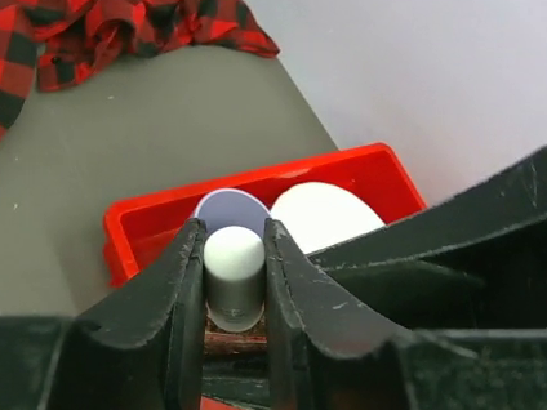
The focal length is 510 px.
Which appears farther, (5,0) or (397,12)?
(397,12)

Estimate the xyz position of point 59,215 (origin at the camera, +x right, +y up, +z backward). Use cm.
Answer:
(-21.8, -1.1, -49.9)

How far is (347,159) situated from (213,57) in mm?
251

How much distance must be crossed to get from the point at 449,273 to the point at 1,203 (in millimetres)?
452

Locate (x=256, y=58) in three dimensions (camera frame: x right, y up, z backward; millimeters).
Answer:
(-28, 232, -783)

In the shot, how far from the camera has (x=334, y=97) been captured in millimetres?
805

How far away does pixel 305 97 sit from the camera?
0.828 m

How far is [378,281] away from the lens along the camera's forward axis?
0.506 feet

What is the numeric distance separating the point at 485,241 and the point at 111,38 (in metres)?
0.521

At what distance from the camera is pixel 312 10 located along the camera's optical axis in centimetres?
78.4

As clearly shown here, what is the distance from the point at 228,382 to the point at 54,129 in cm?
47.3

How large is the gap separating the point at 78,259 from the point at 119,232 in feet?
0.265

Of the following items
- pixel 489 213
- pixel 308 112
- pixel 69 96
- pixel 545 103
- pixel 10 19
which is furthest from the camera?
pixel 308 112

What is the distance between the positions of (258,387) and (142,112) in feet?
1.708

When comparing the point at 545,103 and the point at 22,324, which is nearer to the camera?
the point at 22,324

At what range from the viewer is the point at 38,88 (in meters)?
0.548

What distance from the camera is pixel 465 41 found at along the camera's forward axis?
2.120 feet

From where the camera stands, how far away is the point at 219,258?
12.1 centimetres

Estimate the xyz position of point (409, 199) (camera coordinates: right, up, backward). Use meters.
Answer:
(0.184, 0.009, -0.704)

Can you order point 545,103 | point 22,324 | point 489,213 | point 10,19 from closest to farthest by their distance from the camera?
point 22,324
point 489,213
point 10,19
point 545,103

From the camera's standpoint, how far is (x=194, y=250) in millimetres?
117

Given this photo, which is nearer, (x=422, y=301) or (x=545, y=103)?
(x=422, y=301)

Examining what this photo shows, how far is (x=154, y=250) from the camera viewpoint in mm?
532
